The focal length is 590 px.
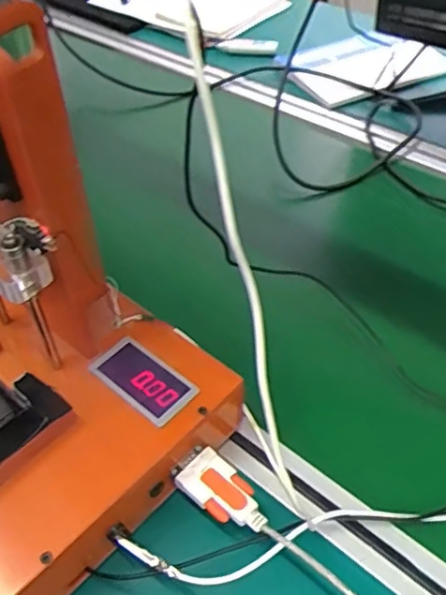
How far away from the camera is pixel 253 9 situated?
1.141m

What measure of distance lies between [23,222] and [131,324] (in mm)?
152

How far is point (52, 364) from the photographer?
451mm

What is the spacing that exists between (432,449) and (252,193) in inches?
15.10

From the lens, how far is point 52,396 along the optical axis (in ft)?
1.349

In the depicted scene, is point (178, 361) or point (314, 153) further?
point (314, 153)

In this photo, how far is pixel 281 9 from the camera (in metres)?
1.123

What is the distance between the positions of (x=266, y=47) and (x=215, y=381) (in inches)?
28.57

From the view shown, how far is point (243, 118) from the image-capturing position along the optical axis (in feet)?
2.602

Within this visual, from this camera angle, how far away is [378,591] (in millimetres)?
403

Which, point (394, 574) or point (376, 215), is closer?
point (394, 574)

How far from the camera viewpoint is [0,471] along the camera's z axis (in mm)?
380

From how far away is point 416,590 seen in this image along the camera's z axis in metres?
0.405

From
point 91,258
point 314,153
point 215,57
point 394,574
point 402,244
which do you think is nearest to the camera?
point 394,574

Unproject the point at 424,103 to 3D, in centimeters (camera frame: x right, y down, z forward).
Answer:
(27.4, -26.4, 85.0)

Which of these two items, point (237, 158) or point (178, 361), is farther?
point (237, 158)

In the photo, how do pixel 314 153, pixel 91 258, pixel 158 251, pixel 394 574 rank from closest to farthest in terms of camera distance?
pixel 394 574 → pixel 91 258 → pixel 158 251 → pixel 314 153

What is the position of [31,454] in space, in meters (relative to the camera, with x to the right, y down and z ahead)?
(-0.132, 0.109, 0.396)

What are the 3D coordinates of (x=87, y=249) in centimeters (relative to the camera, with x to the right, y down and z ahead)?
(-10.8, -3.8, 46.5)

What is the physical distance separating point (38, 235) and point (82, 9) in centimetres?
101.8

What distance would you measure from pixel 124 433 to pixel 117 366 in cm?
5.8

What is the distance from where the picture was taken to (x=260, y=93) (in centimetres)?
92.3

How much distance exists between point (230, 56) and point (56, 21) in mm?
399
